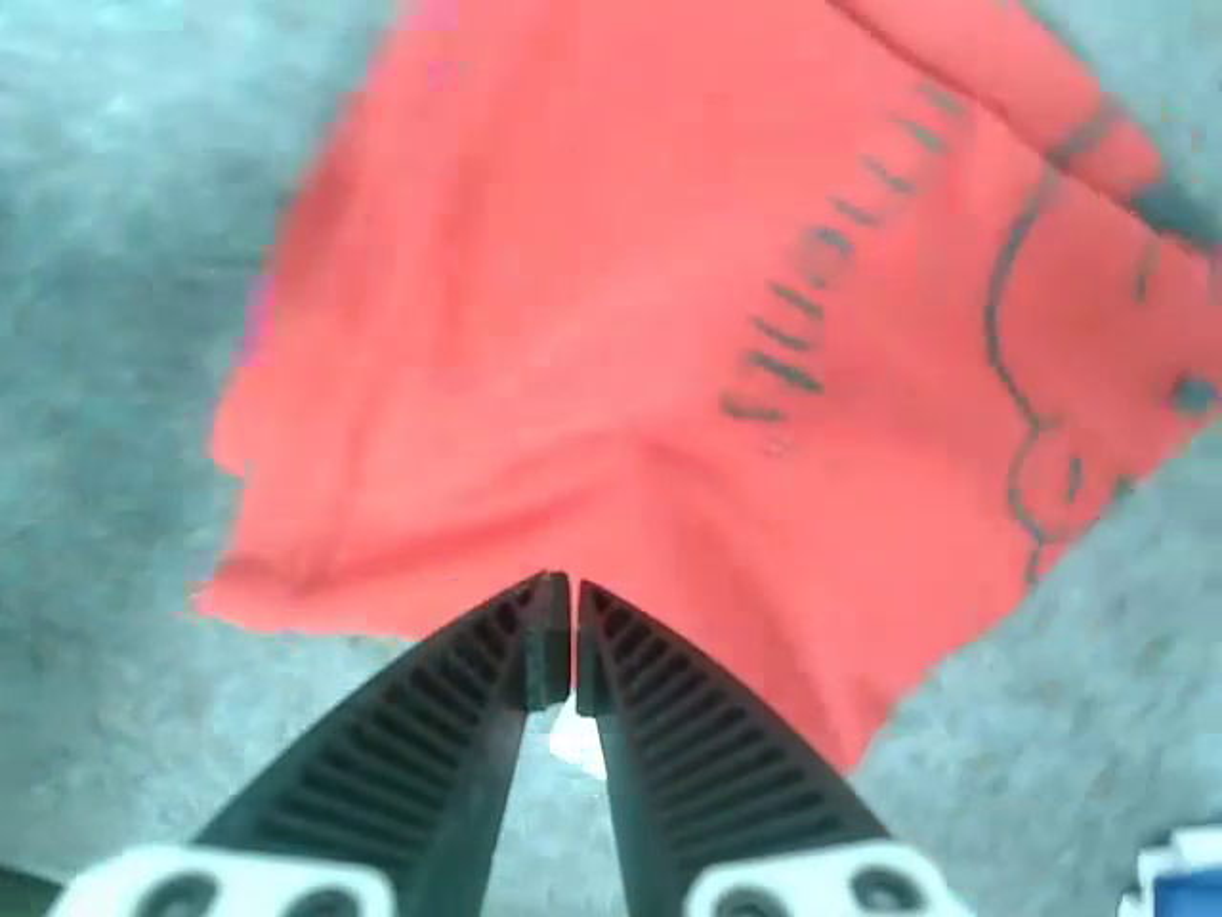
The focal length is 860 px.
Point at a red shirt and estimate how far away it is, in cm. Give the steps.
Position in the image: (573, 325)
Edge pixels: (282, 230), (1177, 445)
Apparent span = √((1177 - 282)² + (445 - 230)²) = 920 px
Real span ≈ 19.9 cm
Depth = focal length · real span / apparent span = 860 · 19.9 / 920 = 18.6 cm
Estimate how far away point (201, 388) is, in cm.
19.1
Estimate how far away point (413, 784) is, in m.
0.088
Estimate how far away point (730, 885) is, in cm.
7.3
